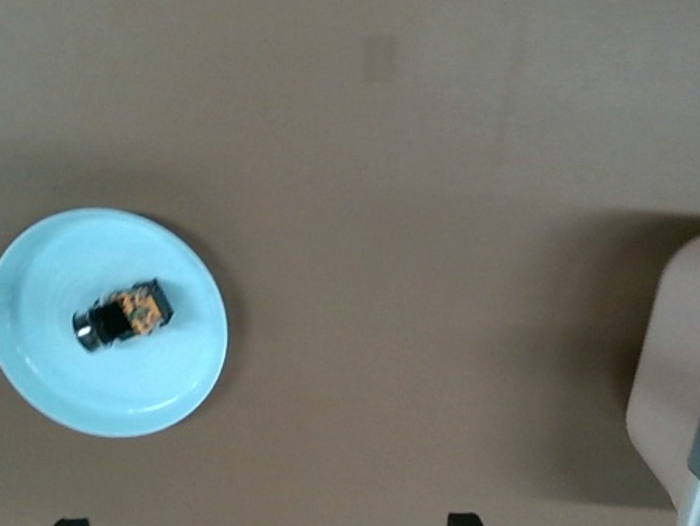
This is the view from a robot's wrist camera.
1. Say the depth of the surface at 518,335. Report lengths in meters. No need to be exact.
0.49 m.
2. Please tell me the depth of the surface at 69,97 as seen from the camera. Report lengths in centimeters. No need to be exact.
43 cm.
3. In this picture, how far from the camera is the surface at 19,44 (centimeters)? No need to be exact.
42 cm.
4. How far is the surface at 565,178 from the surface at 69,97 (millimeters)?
366 mm.
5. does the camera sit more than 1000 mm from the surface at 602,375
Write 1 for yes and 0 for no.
0
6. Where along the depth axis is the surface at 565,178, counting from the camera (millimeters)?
459 mm.
